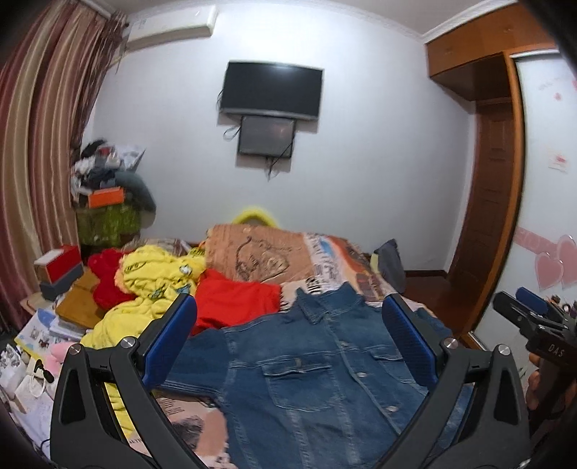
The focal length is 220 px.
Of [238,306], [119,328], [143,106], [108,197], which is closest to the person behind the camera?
[119,328]

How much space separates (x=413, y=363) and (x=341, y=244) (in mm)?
997

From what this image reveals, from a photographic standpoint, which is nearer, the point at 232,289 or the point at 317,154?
the point at 232,289

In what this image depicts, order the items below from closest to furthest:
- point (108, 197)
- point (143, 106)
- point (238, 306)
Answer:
point (238, 306) → point (108, 197) → point (143, 106)

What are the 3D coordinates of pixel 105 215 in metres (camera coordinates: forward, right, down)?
(1.119, -1.256, -0.113)

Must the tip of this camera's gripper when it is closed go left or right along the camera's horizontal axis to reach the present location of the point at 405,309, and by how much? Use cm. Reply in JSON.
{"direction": "right", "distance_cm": 5.5}

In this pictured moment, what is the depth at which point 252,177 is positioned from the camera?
1.610 metres

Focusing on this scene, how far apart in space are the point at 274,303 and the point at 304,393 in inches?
11.76

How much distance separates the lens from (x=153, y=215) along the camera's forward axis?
5.276ft

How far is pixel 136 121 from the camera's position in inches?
53.23

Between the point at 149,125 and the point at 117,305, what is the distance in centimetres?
156.0

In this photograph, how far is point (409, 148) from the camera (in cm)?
163.5

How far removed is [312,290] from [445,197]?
1948mm

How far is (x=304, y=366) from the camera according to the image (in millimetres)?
351

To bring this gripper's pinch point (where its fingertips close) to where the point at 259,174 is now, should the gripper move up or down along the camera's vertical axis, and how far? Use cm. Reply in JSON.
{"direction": "up", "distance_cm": 46.8}

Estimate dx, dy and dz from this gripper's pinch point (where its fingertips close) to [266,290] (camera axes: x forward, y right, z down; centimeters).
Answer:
(49.0, -6.6, 13.1)

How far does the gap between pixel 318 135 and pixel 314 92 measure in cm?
33.6

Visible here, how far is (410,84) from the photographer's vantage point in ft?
4.766

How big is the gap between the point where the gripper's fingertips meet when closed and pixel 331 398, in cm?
27.1

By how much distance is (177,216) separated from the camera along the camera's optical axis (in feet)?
5.366

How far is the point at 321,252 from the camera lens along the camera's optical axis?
2.942ft

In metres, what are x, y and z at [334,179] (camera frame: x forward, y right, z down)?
(1.665, 0.347, -0.411)

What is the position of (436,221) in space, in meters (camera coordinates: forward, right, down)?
(1.872, 1.470, -0.108)

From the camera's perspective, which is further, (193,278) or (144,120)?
(144,120)

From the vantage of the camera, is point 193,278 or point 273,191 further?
point 273,191

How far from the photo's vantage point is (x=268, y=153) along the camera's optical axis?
4.894 feet

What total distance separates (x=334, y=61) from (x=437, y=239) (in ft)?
6.394
